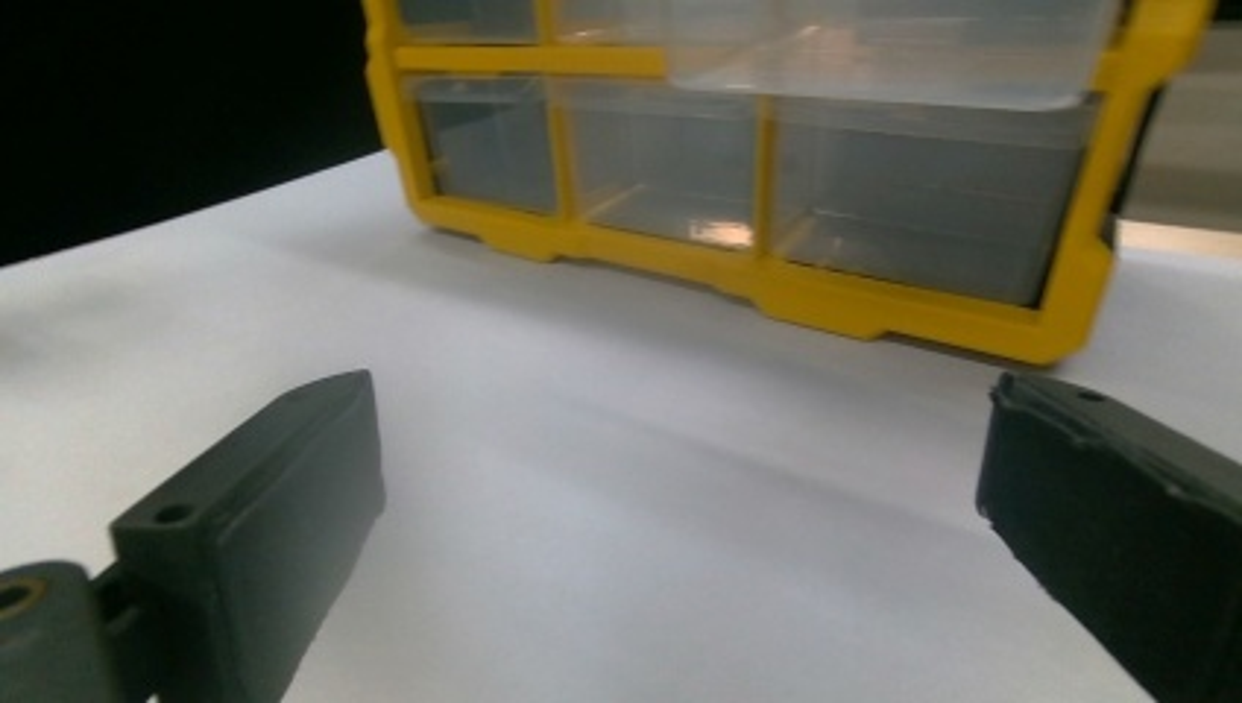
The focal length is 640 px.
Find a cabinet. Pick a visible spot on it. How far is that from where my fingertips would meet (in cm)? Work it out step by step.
Where the fingertips would meet: at (670, 388), depth ≈ 11.2 cm
Cabinet: at (763, 162), depth ≈ 28.5 cm
Forward = object depth - fingertip depth = 28.5 - 11.2 = 17.3 cm
Right of the fingertips ≈ 5.5 cm
Down from the fingertips ≈ -9.1 cm
Total distance = sqrt(forward^2 + right^2 + down^2) = sqrt(17.3^2 + 5.5^2 + (-9.1)^2) = 20.3 cm
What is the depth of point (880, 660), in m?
0.161
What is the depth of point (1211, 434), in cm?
21.7
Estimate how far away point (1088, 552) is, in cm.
7.4
